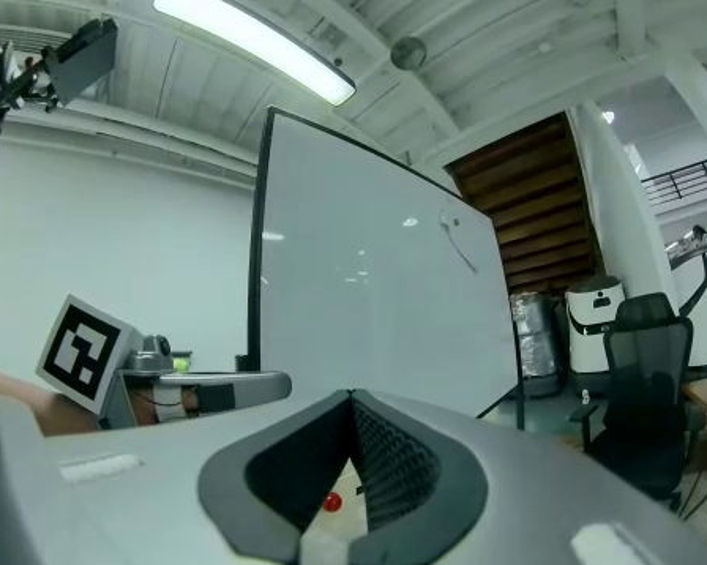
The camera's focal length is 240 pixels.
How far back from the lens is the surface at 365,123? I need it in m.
1.795 metres

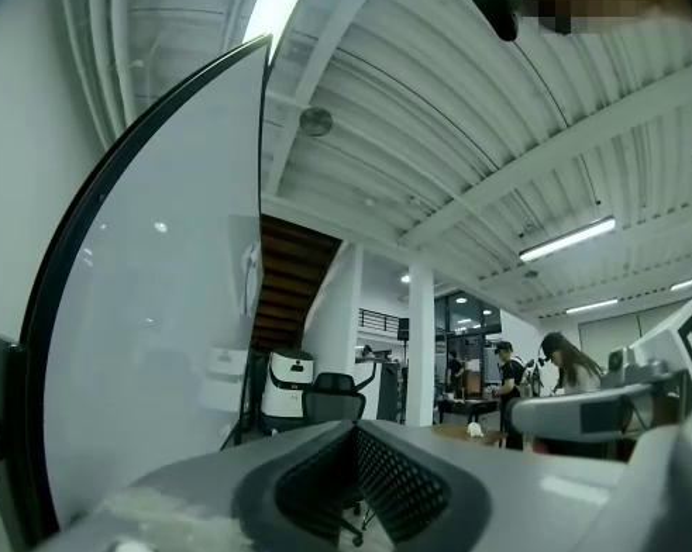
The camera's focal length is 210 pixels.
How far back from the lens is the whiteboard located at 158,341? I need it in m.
0.279 metres

